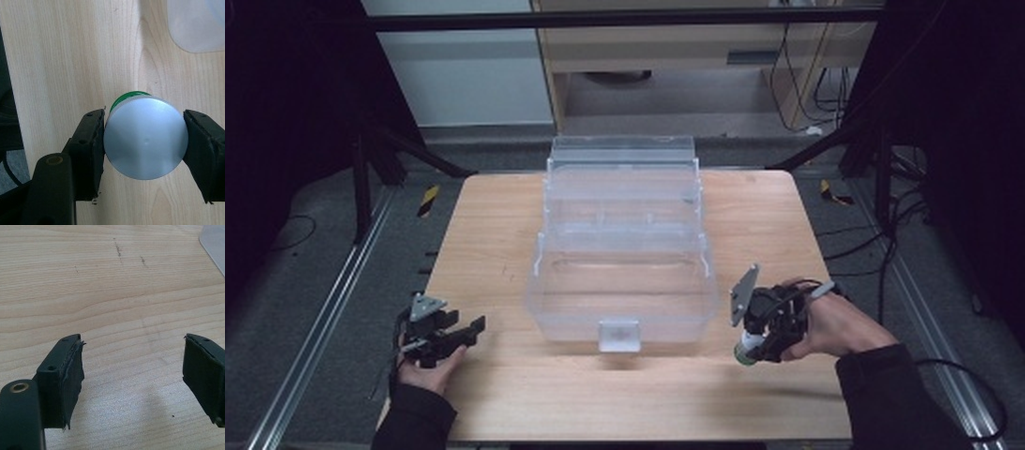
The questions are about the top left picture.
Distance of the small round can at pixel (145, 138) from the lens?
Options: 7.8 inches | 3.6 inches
3.6 inches
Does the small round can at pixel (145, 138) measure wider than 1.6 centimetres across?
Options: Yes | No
Yes
